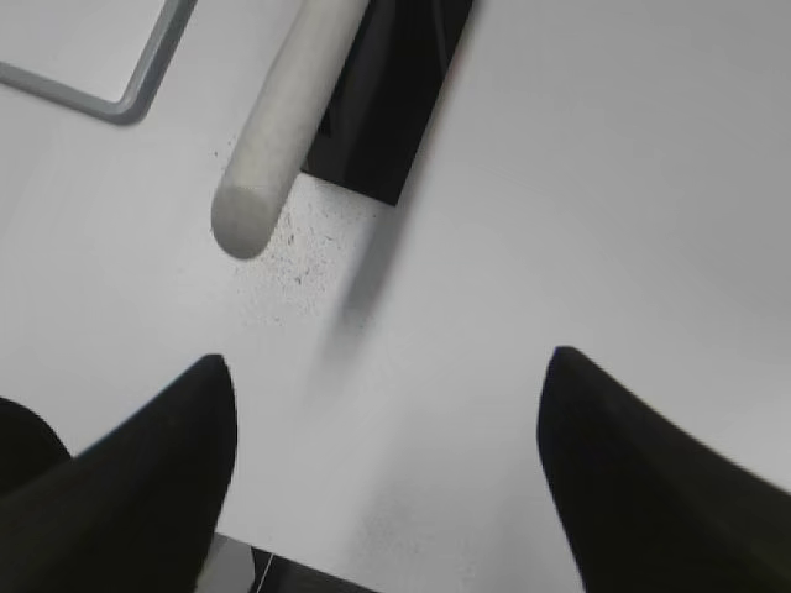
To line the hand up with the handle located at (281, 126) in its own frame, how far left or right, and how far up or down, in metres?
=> Left 0.030 m and up 0.040 m
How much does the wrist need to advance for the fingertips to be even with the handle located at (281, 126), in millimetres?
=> 76 mm
